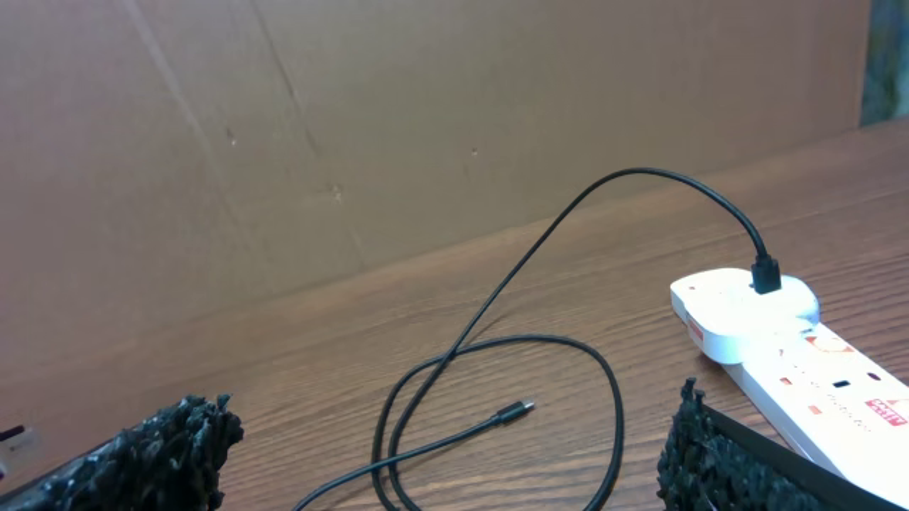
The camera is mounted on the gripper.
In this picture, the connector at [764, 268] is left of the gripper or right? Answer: Right for the connector at [764, 268].
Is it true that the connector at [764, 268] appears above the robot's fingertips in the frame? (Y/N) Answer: Y.
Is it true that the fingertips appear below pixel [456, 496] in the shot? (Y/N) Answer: N.
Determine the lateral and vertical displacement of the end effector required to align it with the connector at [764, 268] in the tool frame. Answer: It's 7.4in to the right and 2.0in down in the gripper's frame.
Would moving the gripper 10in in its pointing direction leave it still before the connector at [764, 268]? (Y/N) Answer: N
